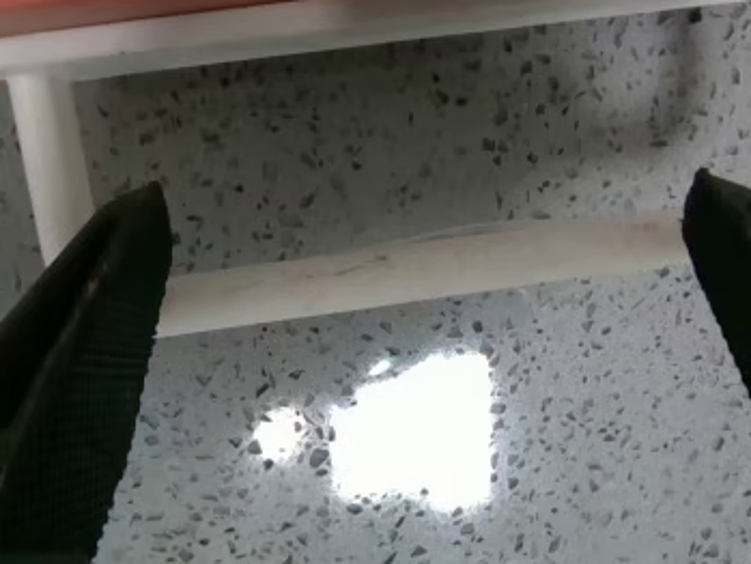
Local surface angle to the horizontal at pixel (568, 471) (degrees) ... 0
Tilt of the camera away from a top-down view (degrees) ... 13
